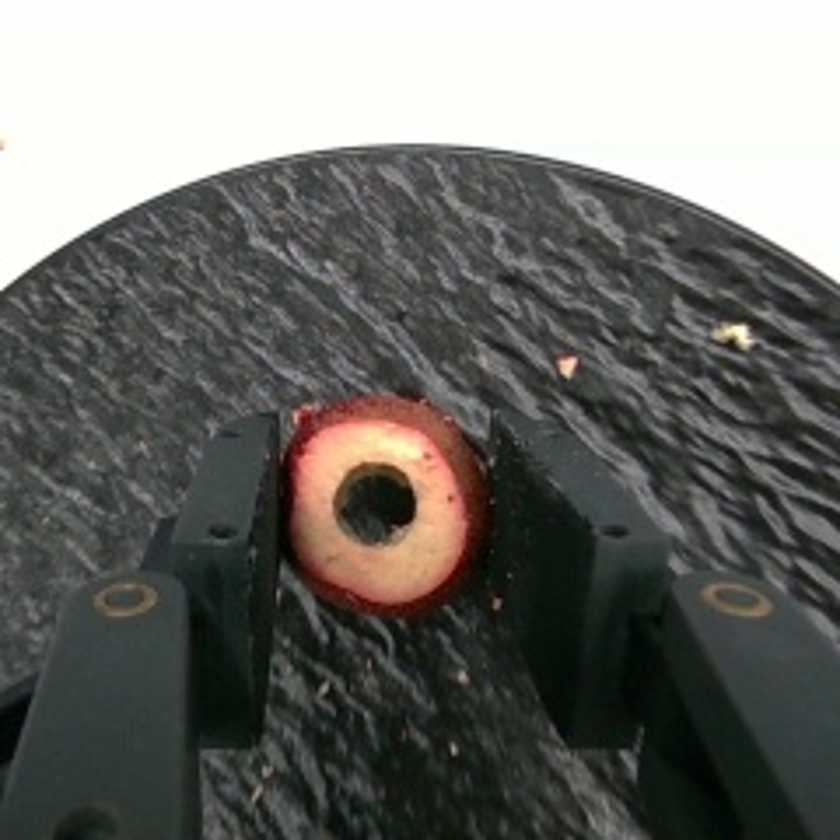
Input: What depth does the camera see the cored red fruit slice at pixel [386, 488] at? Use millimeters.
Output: Roughly 96 mm from the viewpoint.
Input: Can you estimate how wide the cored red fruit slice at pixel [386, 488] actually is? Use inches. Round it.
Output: Roughly 1 in.
